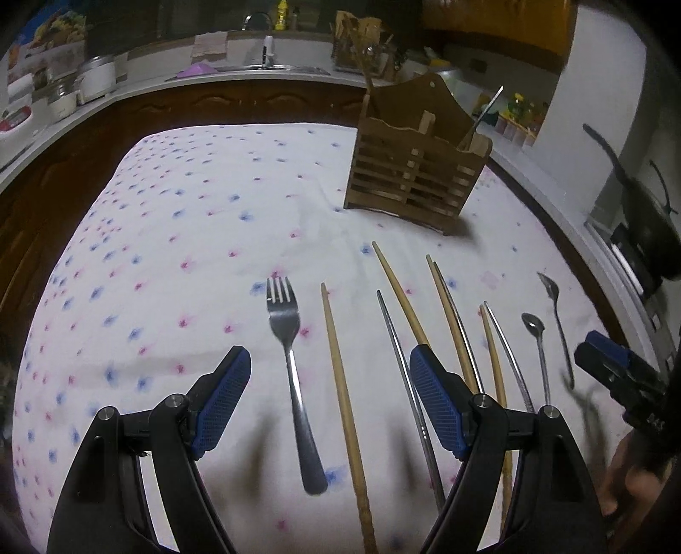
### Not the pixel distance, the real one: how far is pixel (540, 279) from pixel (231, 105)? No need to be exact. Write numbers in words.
One hundred twenty-seven centimetres

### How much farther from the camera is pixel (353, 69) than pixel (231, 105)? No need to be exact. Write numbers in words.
Twenty-three centimetres

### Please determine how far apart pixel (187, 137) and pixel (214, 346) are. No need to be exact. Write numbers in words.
Forty-four centimetres

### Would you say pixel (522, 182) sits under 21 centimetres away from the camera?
No

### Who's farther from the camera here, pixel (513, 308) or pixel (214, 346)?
Pixel (513, 308)

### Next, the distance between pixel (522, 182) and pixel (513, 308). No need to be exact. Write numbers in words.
Forty-three centimetres

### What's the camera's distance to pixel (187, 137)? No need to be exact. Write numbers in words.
Forty centimetres

